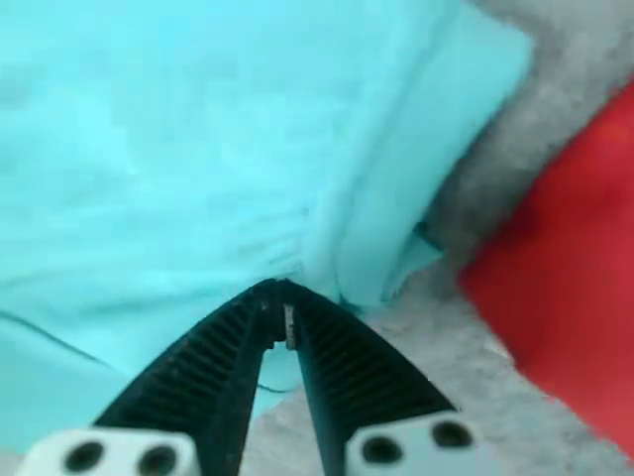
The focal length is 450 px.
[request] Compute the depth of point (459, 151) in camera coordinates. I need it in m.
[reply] That's 0.096 m.
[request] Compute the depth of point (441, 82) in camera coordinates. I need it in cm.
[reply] Close to 8.9 cm.
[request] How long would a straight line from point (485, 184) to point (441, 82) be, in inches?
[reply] Straight line: 1.1 in.
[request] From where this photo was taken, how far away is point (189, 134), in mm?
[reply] It's 103 mm away.
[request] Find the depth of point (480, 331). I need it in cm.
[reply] It's roughly 12.9 cm from the lens.
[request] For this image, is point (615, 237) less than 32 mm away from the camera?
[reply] no
